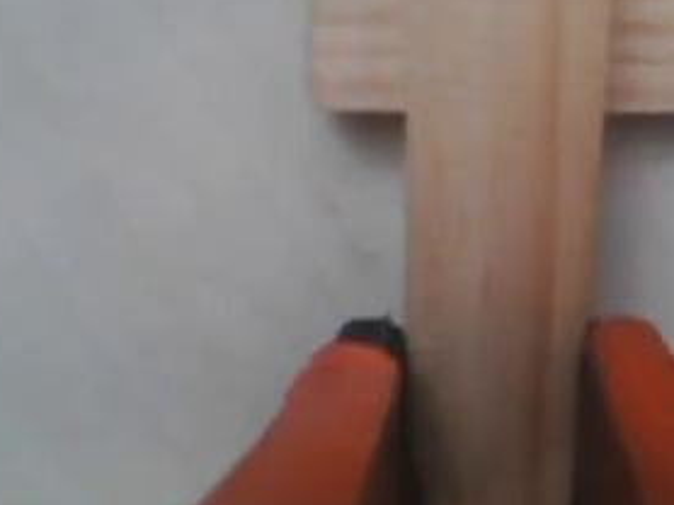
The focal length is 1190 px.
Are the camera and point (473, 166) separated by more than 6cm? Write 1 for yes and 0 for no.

1

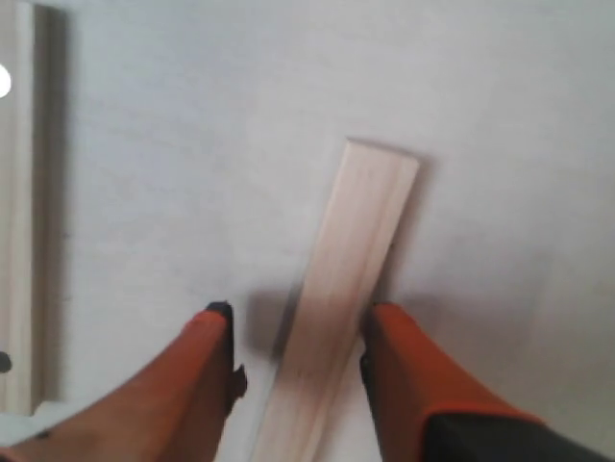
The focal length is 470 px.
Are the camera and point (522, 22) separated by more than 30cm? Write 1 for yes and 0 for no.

0

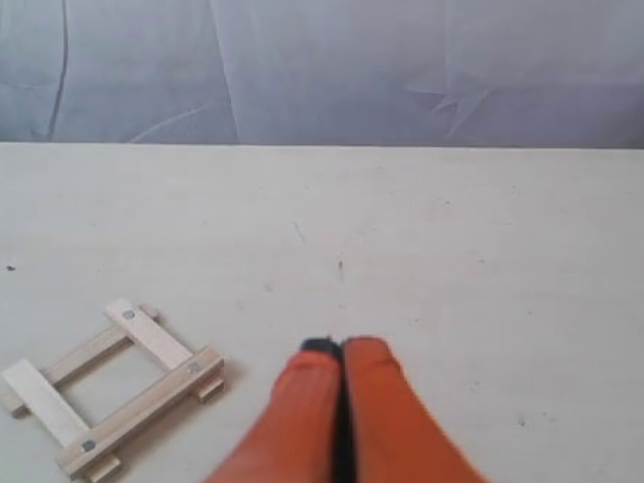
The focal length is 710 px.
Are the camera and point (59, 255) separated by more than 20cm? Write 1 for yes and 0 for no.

1

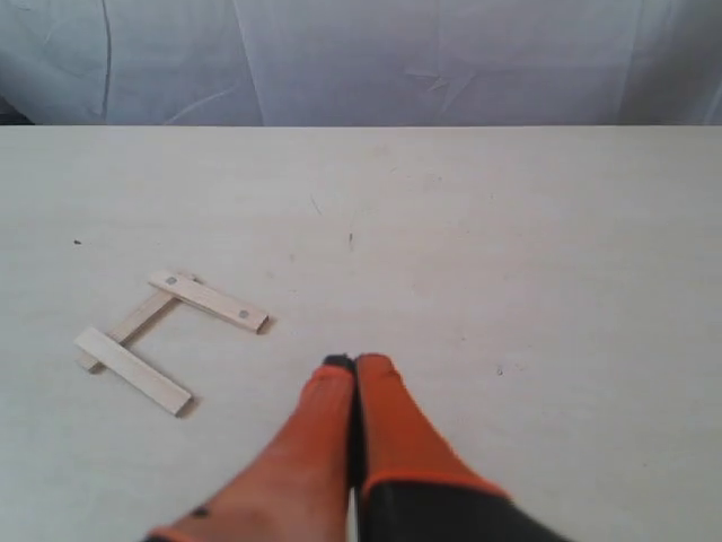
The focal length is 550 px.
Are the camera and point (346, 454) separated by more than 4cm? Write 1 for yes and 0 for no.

1

